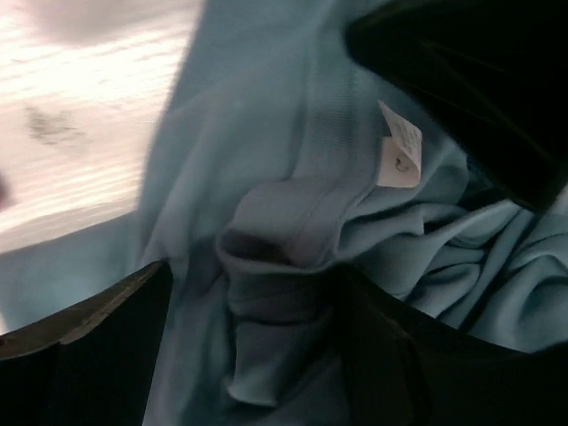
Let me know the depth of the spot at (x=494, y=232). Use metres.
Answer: Approximately 0.147 metres.
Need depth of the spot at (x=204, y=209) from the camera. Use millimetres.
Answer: Approximately 144 millimetres.
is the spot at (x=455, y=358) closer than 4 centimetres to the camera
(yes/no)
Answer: No.
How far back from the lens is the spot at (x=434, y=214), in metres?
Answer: Approximately 0.141 metres.
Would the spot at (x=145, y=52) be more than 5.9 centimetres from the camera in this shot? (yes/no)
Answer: Yes.
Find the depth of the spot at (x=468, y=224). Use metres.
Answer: Approximately 0.140 metres.
